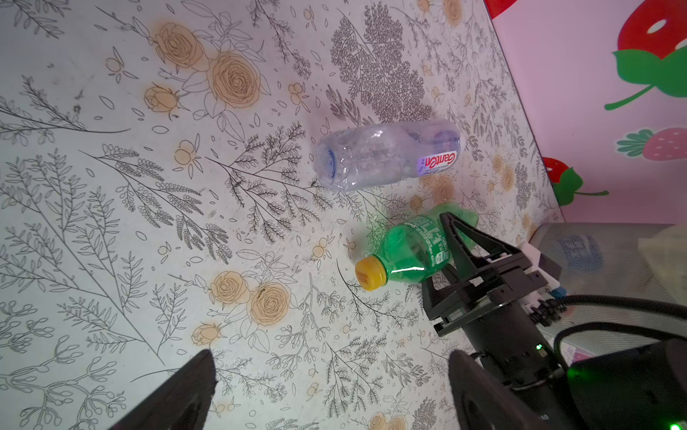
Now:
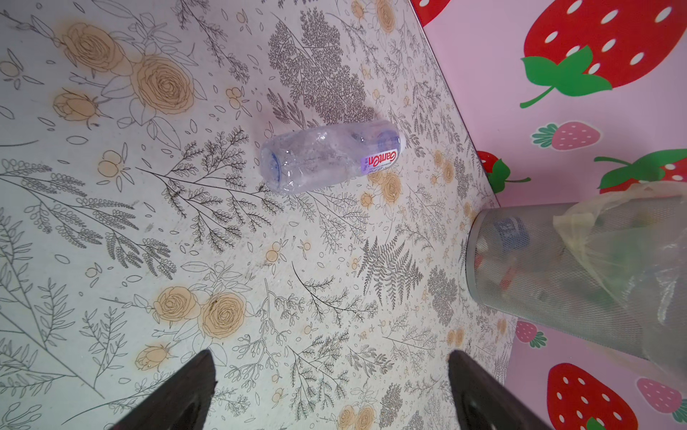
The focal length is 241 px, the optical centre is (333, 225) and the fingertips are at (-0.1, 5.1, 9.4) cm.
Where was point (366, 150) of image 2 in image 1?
[422, 150]
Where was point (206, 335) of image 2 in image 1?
[253, 320]
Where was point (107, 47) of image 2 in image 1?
[190, 44]
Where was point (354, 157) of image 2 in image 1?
[409, 157]
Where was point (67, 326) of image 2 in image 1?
[140, 296]
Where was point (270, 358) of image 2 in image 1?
[309, 352]
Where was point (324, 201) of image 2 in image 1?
[373, 200]
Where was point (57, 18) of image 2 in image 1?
[152, 19]
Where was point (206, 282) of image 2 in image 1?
[257, 270]
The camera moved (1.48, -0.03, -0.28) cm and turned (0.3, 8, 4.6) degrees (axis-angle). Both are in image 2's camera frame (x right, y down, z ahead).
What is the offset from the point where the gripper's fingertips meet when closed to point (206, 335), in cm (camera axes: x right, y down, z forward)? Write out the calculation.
In image 1: (253, 320)
Lens distortion: small
With the camera's turn undone = (253, 320) rotated by (-0.3, -8, -4.6) degrees = (222, 335)
Shift in x = 222 - 206 = 16 px
Pixels from centre = 222 - 333 = -111 px
Depth = (focal length · move right - pixels from centre · move ahead) / shift = (241 · 1.48 - (-111) · (-0.28)) / 16 = (356.68 - 31.08) / 16 = 325.6 / 16 = 20.4 cm
Right of the camera ≈ -10.7 cm
Down from the camera ≈ 8.6 cm
From the fingertips = (right, down, depth) - fingertips = (-10.7, 8.6, 20.4) - (-0.1, 5.1, 9.4) = (-10.6, 3.5, 11.0) cm
Between the fingers? no
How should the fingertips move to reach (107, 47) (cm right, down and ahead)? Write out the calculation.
In image 1: (190, 44)
Lens distortion: small
With the camera's turn undone = (190, 44) rotated by (-0.3, -8, -4.6) degrees = (125, 42)
Shift in x = 125 - 107 = 18 px
Pixels from centre = 125 - 333 = -208 px
Depth = (focal length · move right - pixels from centre · move ahead) / shift = (241 · 1.48 - (-208) · (-0.28)) / 18 = (356.68 - 58.24) / 18 = 298.44 / 18 = 16.6 cm
Right of the camera ≈ -15.6 cm
Down from the camera ≈ -11.6 cm
From the fingertips = (right, down, depth) - fingertips = (-15.6, -11.6, 16.6) - (-0.1, 5.1, 9.4) = (-15.5, -16.7, 7.2) cm
Between the fingers? no
